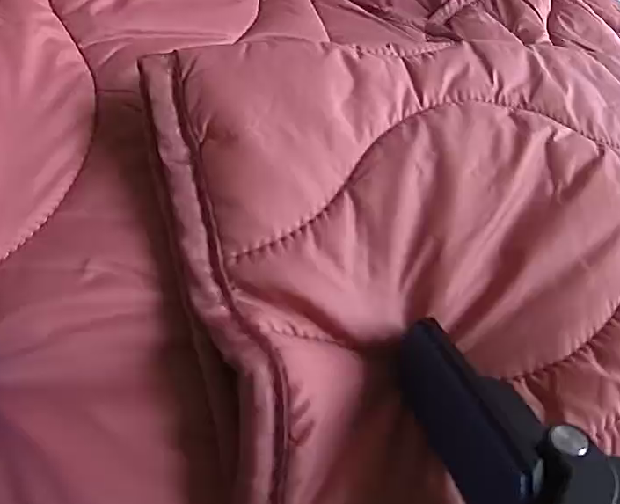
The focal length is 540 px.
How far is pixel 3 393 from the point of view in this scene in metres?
0.096

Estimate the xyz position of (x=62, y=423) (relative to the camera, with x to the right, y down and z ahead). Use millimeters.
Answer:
(-47, 36, 97)

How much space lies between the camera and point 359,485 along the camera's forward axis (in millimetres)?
104

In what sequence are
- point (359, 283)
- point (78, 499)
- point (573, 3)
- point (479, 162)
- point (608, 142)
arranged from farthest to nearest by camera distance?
point (573, 3), point (608, 142), point (479, 162), point (359, 283), point (78, 499)

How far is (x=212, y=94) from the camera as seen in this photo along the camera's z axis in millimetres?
122

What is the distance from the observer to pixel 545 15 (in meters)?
0.246

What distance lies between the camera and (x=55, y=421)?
96mm

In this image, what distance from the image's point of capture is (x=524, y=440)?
0.082 m

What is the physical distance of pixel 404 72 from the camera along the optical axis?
0.146 meters

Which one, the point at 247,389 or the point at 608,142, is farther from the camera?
the point at 608,142

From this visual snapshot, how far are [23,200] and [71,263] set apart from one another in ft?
0.068

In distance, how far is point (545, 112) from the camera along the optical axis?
159 millimetres

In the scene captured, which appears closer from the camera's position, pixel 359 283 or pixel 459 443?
pixel 459 443

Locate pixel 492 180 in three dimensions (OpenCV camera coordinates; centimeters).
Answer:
(4.9, -1.7, 13.7)

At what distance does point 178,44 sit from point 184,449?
12.0 cm

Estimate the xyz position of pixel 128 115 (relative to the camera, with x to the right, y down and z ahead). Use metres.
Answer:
(-0.048, -0.037, 0.137)

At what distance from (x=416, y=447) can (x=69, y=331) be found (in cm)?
7.8

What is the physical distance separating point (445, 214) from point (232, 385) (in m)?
0.064

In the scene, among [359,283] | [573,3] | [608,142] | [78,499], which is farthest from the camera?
[573,3]

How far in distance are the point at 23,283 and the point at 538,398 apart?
4.88 inches

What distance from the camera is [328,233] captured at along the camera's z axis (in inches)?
4.68

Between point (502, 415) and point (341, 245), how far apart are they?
0.051m

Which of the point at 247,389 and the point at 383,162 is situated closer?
the point at 247,389
